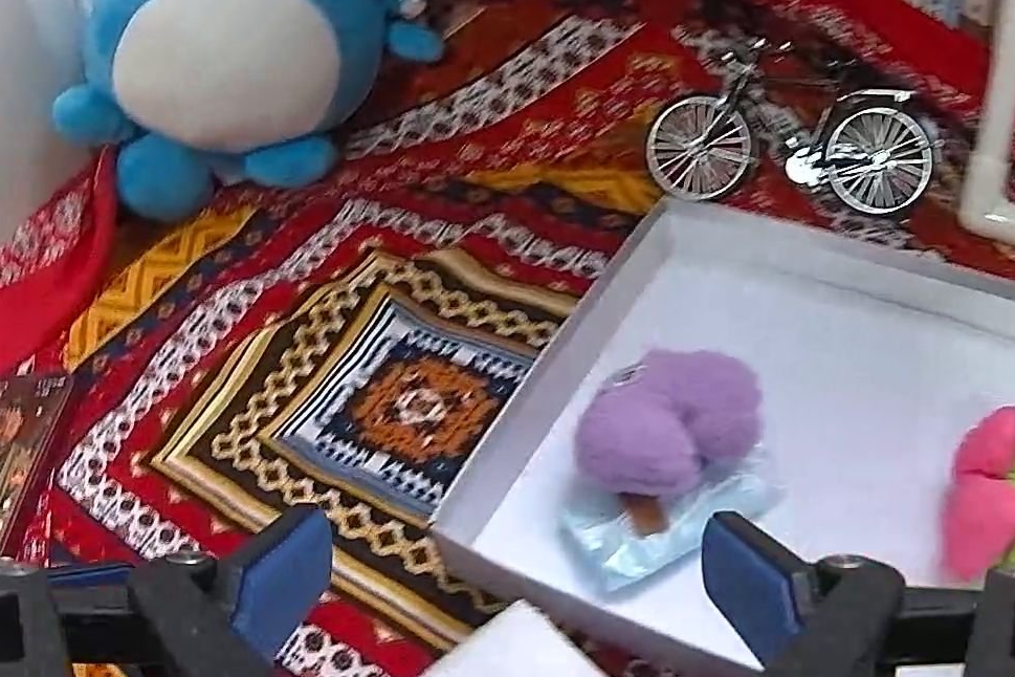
In the camera view, which way is the purple plush at (663, 421) from the white box at (879, 290): left or right?
(a) left
(b) right
a
Compared with the white box at (879, 290), is the light blue packet at (678, 531) down or up in the picture?
(a) up
(b) down
b
Could you check if the white box at (879, 290) is to the left or right of the light blue packet at (678, 531) in this image?
(a) right
(b) left
a
